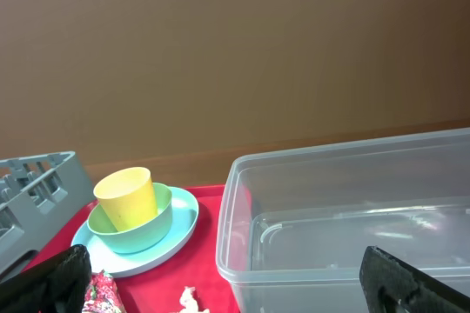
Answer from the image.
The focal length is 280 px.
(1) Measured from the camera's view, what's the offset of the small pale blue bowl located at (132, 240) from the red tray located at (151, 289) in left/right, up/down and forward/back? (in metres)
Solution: left: 0.032 m, up: 0.046 m and forward: 0.033 m
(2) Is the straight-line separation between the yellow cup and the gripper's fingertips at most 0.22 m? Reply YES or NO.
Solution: NO
